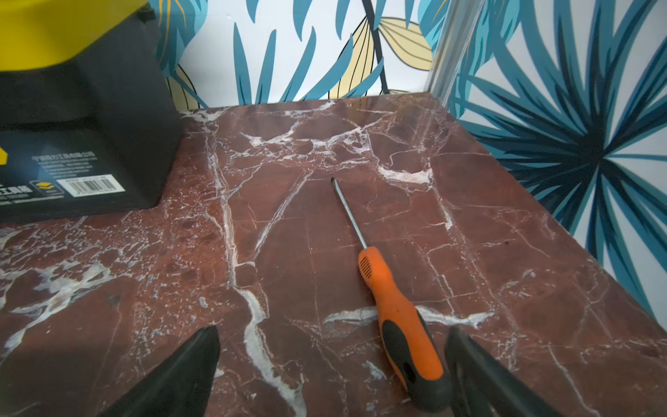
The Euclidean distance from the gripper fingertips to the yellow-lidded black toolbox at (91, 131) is 21 centimetres.
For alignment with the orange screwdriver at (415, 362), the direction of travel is right.
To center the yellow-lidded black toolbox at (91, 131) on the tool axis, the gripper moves 17 centimetres left and 6 centimetres up.
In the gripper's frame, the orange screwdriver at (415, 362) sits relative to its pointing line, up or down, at 5 centimetres down.
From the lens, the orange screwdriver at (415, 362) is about 14 centimetres away.
